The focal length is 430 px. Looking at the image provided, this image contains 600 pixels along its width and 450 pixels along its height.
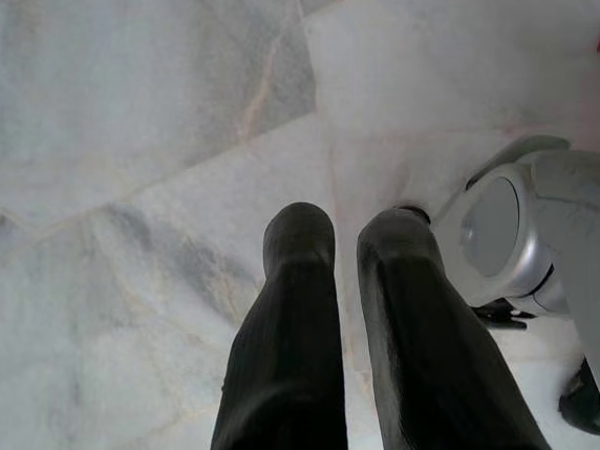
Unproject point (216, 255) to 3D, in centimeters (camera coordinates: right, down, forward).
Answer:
(-11.8, 4.3, 61.0)

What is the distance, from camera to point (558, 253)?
0.718 feet

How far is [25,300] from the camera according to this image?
639 millimetres

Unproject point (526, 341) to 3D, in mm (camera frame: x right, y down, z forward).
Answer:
(307, 158, 570)

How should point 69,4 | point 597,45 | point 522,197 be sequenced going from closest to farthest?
point 522,197 → point 597,45 → point 69,4

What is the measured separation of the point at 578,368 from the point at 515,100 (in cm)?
37.5

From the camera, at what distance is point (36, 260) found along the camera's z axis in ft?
2.088

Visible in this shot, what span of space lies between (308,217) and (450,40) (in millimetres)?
578

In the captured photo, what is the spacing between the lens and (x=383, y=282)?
0.239ft

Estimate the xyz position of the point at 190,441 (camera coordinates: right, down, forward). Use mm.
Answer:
(-156, 308, 618)

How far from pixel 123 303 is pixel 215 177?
0.742 feet

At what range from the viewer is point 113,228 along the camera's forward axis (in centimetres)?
62.4

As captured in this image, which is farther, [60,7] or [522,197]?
[60,7]

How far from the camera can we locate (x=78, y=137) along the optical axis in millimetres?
627

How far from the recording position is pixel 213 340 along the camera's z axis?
0.612 meters

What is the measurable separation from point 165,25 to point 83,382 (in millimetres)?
530

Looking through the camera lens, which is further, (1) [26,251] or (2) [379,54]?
(1) [26,251]

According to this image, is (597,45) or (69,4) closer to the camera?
(597,45)

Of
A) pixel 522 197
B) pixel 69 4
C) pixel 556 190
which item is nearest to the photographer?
pixel 556 190

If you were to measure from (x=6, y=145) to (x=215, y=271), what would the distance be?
36.4 centimetres

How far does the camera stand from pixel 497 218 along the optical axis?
275mm

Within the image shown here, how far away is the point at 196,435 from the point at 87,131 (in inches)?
18.32

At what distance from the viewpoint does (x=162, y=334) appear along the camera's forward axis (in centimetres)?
62.0
